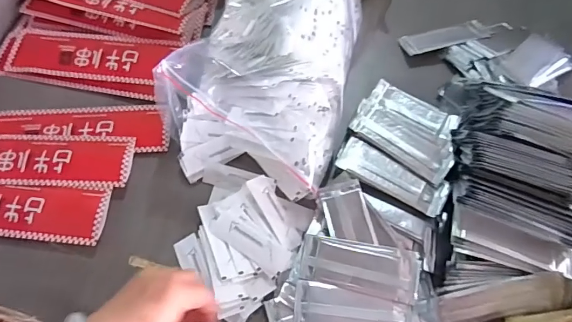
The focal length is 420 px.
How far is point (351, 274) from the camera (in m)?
0.448
